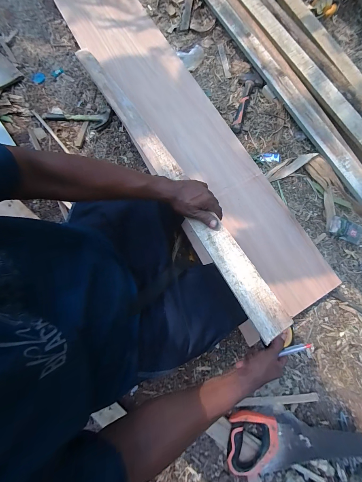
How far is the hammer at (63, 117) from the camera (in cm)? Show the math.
Opposite edges: (43, 119), (112, 116)
Real span across the view ≈ 27.3 cm
Span in pixels = √((112 - 43)² + (119 - 116)²) = 69 px
Focal length ≈ 240 px
Depth = focal length × real span / span in pixels = 240 × 27.3 / 69 = 95.0 cm
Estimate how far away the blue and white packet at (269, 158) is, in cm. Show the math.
Opposite edges: (258, 157), (280, 158)
Real span across the view ≈ 8.0 cm
Span in pixels = √((280 - 258)² + (158 - 157)²) = 22 px
Depth = focal length × real span / span in pixels = 240 × 8.0 / 22 = 87.3 cm
